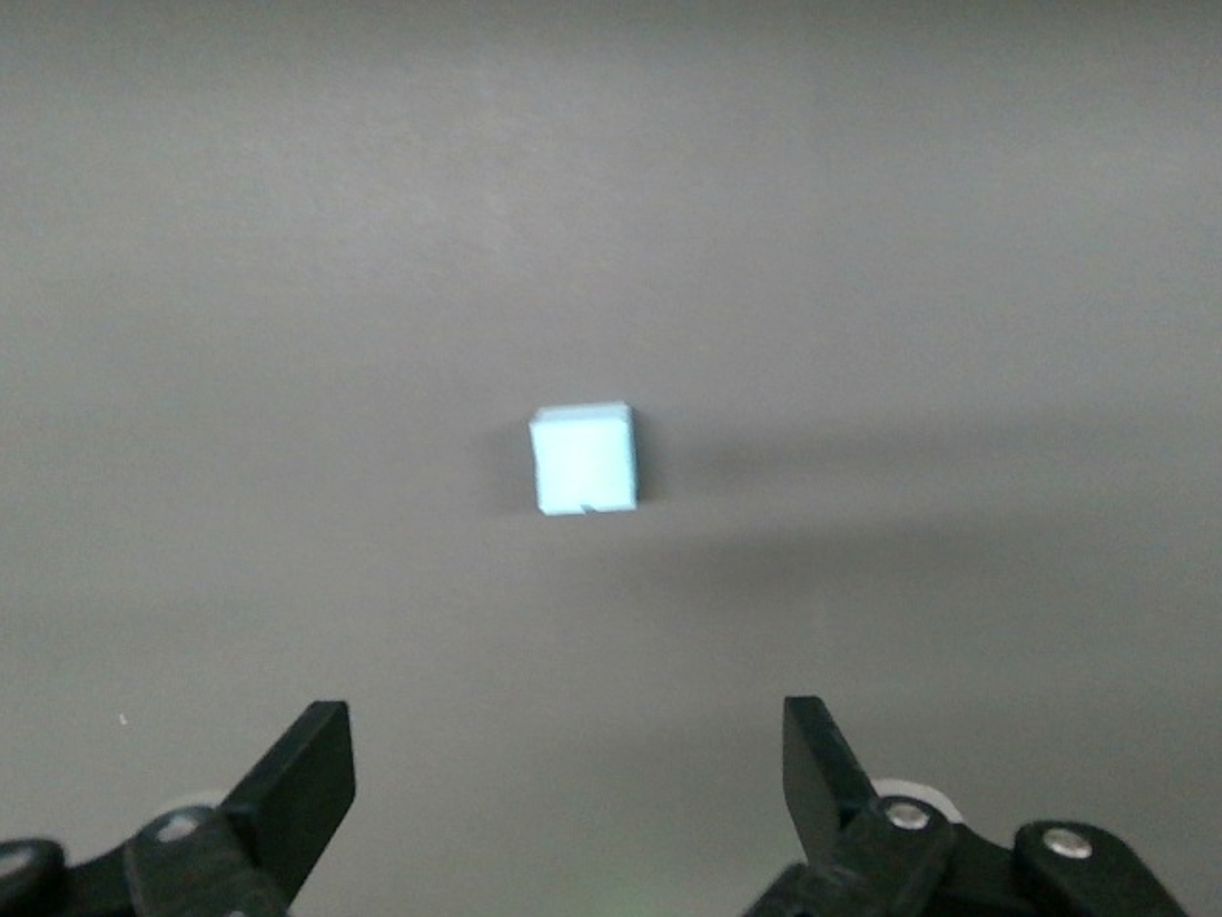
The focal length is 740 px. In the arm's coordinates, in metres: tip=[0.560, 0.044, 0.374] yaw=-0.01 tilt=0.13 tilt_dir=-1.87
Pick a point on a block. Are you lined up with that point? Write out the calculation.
Block: at (583, 440)
Where the gripper would land: (619, 458)
Gap right in the picture ≈ -0.022 m
Gap up in the picture ≈ 0.012 m
Picture right, in the arm's axes = (cos(yaw), sin(yaw)) = (cos(-0.01), sin(-0.01)) = (1.000, -0.010)
Picture up, in the arm's axes = (-sin(yaw), cos(yaw)) = (0.010, 1.000)
Move = gap right · picture right + gap up · picture up = -0.022 · (1.000, -0.010) + 0.012 · (0.010, 1.000) = (-0.022, 0.012) m
New position = tip + move = (0.560, 0.044) + (-0.022, 0.012) = (0.538, 0.056) m
Distance to move = √((-0.022)² + 0.012²) = 0.025 m
Lined up (within 0.02 m)? 0.025 ≥ 0.02, so no
